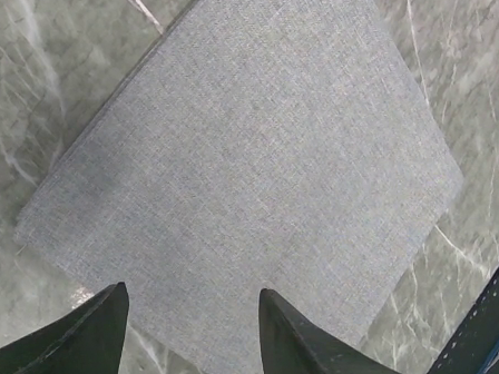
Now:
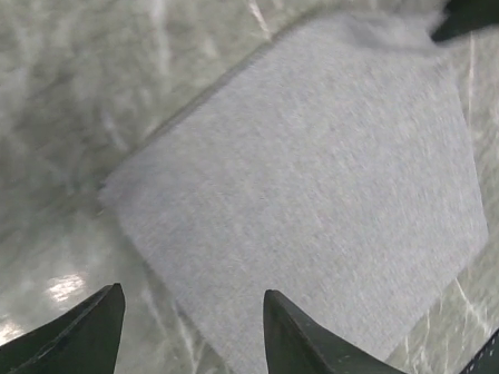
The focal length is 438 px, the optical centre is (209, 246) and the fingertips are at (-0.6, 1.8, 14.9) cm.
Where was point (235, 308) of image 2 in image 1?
[191, 310]
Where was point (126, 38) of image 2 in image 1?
[5, 69]
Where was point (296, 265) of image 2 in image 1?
[249, 253]
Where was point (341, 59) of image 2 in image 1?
[251, 31]
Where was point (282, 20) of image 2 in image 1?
[174, 8]
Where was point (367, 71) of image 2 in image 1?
[282, 37]
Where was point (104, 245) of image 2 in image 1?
[35, 278]
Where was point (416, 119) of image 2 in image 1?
[350, 74]
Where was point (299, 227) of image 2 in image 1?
[242, 215]
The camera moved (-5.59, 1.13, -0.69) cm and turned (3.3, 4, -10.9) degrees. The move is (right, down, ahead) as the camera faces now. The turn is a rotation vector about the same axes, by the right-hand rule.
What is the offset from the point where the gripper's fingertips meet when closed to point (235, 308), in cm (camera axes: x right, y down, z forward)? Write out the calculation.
In image 1: (191, 310)
Lens distortion: small
Corrected for the turn = (191, 310) rotated by (-3.3, -4, 10.9) degrees = (146, 329)
Shift in x = 146 − 235 = -89 px
Pixels from centre = 146 − 209 = -63 px
Depth = (focal length × move right − pixels from centre × move ahead) / shift = (438 × (-5.59) − (-63) × (-0.69)) / (-89) = (-2448.42 − 43.47) / (-89) = -2491.89 / (-89) = 28.0 cm
Right of the camera = (x − centre x) × depth / focal length = (235 − 209) × 28.0 / 438 = 1.7 cm
Down from the camera = (y − centre y) × depth / focal length = (308 − 246) × 28.0 / 438 = 4.0 cm
From the fingertips = (right, down, depth) − fingertips = (1.7, 4.0, 28.0) − (-0.6, 1.8, 14.9) = (2.3, 2.2, 13.1) cm
Between the fingers? no
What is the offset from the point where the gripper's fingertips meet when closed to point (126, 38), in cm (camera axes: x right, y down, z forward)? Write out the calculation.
In image 1: (5, 69)
Lens distortion: small
Corrected for the turn = (5, 69) rotated by (-3.3, -4, 10.9) degrees = (8, 54)
Shift in x = 8 − 126 = -118 px
Pixels from centre = 8 − 209 = -201 px
Depth = (focal length × move right − pixels from centre × move ahead) / shift = (438 × (-5.59) − (-201) × (-0.69)) / (-118) = (-2448.42 − 138.69) / (-118) = -2587.11 / (-118) = 21.9 cm
Right of the camera = (x − centre x) × depth / focal length = (126 − 209) × 21.9 / 438 = -4.1 cm
Down from the camera = (y − centre y) × depth / focal length = (38 − 246) × 21.9 / 438 = -10.4 cm
From the fingertips = (right, down, depth) − fingertips = (-4.1, -10.4, 21.9) − (-0.6, 1.8, 14.9) = (-3.5, -12.2, 7.0) cm
Between the fingers? no
